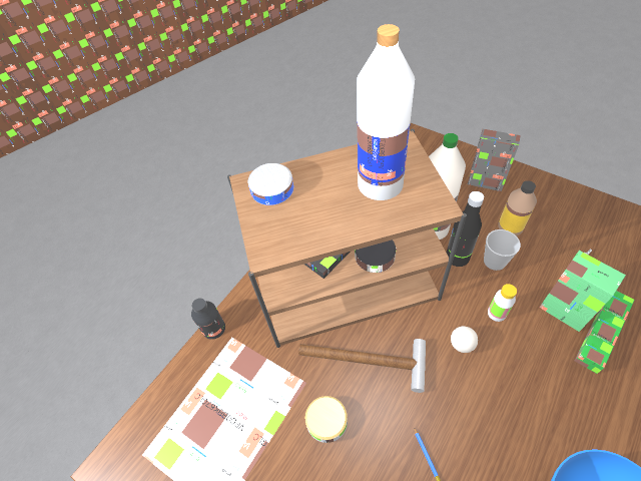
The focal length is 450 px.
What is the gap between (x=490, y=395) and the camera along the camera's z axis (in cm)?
94.4

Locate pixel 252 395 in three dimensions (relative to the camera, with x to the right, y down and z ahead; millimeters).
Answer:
(-146, 335, 980)

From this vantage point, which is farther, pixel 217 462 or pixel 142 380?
pixel 142 380

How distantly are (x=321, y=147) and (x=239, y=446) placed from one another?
2.010 m

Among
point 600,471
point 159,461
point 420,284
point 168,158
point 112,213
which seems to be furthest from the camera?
point 168,158

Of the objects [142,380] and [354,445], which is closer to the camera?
[354,445]

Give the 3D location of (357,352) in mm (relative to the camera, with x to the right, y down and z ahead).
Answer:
(80, 245, 995)

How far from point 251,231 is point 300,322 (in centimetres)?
31.3

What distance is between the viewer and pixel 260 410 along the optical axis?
3.150 ft

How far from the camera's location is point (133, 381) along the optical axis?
1.930 metres

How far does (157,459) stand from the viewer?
0.919 meters

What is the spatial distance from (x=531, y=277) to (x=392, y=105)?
0.650m

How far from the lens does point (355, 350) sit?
1.022 metres

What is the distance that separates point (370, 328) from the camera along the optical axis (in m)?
1.050

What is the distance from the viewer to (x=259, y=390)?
0.985m

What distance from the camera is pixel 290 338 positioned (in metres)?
1.034

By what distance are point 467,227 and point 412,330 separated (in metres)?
0.263
